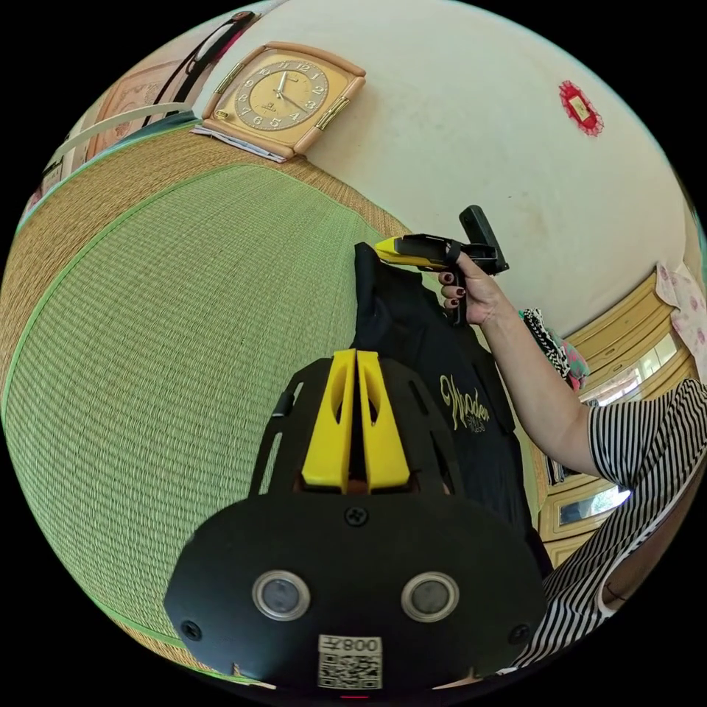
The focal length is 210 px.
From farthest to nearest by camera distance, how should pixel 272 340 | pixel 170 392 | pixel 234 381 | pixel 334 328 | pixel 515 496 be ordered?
pixel 515 496 > pixel 334 328 > pixel 272 340 > pixel 234 381 > pixel 170 392

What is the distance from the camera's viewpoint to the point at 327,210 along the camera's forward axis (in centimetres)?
37.1

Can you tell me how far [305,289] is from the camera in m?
0.24

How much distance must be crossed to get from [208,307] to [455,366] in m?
0.42

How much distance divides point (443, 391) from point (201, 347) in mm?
336

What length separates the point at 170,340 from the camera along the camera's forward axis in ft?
0.41

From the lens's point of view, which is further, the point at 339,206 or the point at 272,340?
the point at 339,206

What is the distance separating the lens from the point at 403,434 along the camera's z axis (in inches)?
2.94

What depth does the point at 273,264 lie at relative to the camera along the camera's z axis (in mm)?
225

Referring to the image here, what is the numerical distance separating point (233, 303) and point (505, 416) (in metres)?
0.64

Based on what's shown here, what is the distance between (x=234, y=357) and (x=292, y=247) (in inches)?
7.38

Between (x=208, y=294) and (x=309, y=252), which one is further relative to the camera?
(x=309, y=252)

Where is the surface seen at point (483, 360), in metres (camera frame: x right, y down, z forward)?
(0.372, 0.000, 0.545)

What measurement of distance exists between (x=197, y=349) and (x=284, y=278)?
0.434 feet

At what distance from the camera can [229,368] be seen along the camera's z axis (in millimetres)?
149

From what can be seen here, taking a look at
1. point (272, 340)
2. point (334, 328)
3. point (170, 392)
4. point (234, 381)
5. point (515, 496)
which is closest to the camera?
point (170, 392)

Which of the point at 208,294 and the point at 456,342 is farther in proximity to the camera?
the point at 456,342

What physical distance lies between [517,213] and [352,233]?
747 millimetres

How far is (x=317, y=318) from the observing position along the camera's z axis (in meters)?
0.23

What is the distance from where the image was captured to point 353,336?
255 millimetres

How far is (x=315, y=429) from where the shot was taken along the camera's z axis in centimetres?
7.6

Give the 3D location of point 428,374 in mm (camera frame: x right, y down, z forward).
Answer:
(115, 22, 318)

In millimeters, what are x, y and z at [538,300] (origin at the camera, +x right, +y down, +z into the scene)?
(1091, -361, 928)
